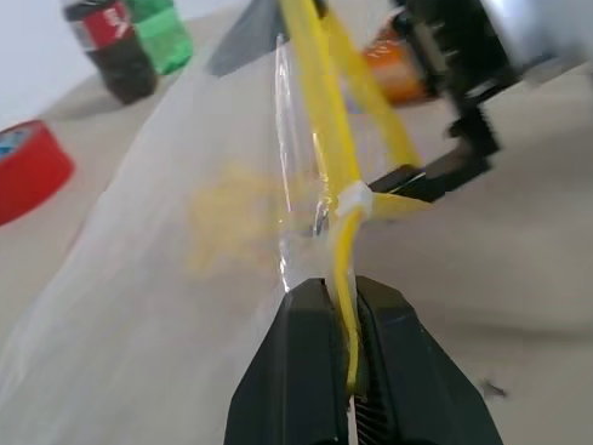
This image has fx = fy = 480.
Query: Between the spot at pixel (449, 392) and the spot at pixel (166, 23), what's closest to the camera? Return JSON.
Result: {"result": "spot at pixel (449, 392)"}
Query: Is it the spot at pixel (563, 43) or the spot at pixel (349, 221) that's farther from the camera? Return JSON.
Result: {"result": "spot at pixel (563, 43)"}
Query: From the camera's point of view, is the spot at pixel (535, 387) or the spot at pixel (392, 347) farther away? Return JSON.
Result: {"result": "spot at pixel (535, 387)"}
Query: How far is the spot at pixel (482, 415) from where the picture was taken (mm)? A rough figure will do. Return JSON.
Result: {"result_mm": 62}
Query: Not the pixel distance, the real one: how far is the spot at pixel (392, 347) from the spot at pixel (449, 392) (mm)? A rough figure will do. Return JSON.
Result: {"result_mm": 10}
